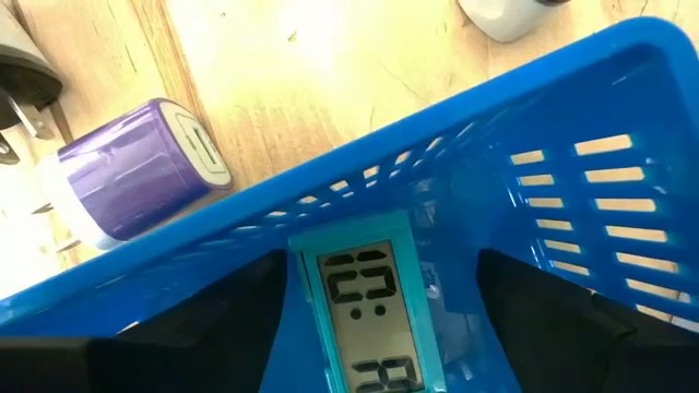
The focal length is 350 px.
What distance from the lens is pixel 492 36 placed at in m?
0.107

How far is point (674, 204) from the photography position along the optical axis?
0.065 metres

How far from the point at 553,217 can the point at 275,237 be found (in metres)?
0.081

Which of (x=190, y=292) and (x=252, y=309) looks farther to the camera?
(x=190, y=292)

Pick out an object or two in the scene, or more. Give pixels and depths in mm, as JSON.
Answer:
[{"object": "little digital clock", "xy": [366, 311], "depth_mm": 98}, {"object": "purple-and-white charger", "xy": [138, 169], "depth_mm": 83}]

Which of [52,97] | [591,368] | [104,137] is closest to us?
[591,368]

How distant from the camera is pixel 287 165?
0.365 ft

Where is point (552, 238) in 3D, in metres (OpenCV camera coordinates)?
(0.060, 0.012, 0.105)

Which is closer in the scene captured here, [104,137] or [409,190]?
[104,137]

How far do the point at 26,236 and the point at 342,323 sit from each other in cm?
10.8

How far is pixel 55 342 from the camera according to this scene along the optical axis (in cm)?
3.5

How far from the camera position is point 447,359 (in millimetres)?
117

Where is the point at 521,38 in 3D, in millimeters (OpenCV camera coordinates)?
(53, -50, 109)

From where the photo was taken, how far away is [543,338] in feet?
0.251

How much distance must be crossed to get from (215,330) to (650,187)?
0.087 meters

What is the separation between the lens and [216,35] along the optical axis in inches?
4.36

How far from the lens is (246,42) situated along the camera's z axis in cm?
11.1

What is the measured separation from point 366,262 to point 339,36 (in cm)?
7.0
